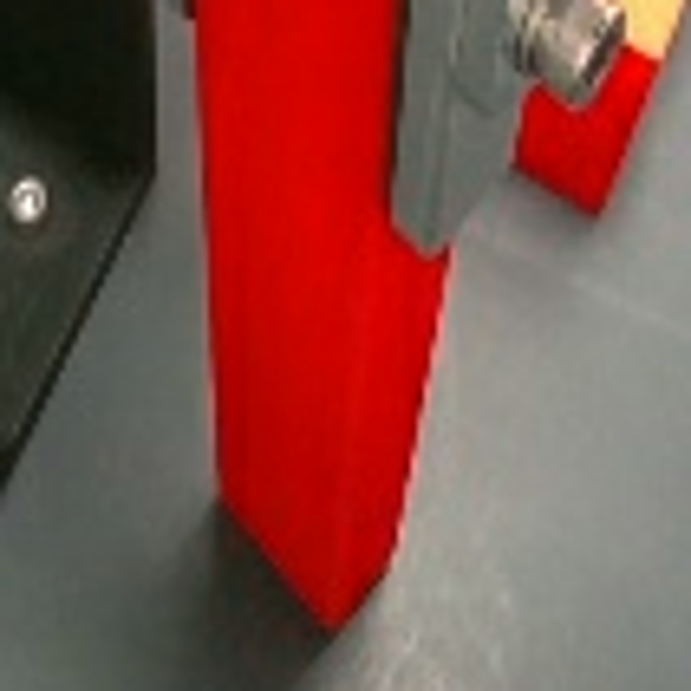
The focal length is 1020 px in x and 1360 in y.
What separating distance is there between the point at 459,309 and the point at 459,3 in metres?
0.17

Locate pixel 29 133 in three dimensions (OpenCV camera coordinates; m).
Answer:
(-0.088, -0.044, 0.276)

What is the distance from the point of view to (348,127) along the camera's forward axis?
144 millimetres

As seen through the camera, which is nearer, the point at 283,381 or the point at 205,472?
the point at 283,381

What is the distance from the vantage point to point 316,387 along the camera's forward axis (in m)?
0.19

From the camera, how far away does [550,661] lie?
0.793ft

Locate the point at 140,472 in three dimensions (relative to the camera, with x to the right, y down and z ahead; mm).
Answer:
(-50, 23, 247)

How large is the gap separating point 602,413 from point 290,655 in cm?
9.6

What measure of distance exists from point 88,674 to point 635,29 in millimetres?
177

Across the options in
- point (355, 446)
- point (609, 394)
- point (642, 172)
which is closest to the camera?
point (355, 446)

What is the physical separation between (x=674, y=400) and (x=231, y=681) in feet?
0.42

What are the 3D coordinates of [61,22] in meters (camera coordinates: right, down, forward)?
(-0.072, -0.061, 0.251)

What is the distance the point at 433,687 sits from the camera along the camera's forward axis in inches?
9.27

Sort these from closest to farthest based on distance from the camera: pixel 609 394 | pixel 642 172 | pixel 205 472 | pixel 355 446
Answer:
pixel 355 446
pixel 205 472
pixel 609 394
pixel 642 172

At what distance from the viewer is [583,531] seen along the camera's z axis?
25.6cm

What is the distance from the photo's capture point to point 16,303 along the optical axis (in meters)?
0.25

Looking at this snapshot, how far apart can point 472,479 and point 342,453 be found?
71mm

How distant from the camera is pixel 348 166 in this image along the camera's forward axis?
0.15m

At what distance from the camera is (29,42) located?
261 mm

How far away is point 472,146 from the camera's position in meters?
0.14

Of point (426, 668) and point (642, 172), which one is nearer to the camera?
point (426, 668)

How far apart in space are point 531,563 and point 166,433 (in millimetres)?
92

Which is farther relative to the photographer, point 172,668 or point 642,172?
point 642,172
